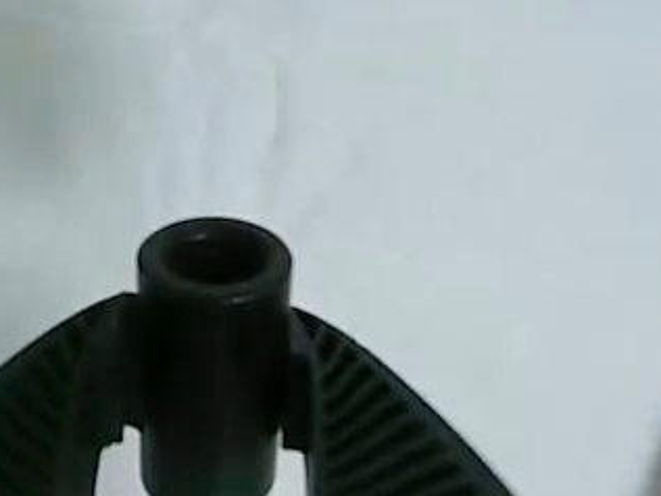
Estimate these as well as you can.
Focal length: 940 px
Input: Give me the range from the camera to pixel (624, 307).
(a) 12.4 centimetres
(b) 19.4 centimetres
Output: b
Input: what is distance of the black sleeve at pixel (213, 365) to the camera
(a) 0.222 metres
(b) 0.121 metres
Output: b
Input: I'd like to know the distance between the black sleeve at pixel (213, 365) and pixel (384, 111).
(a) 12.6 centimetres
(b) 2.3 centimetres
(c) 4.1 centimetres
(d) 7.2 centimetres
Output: d
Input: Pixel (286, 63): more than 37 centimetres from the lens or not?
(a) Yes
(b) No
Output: b
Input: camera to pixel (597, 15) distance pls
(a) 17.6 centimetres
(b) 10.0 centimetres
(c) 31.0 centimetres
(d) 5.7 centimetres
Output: a
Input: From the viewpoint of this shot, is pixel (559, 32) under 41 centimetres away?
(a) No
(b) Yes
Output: b
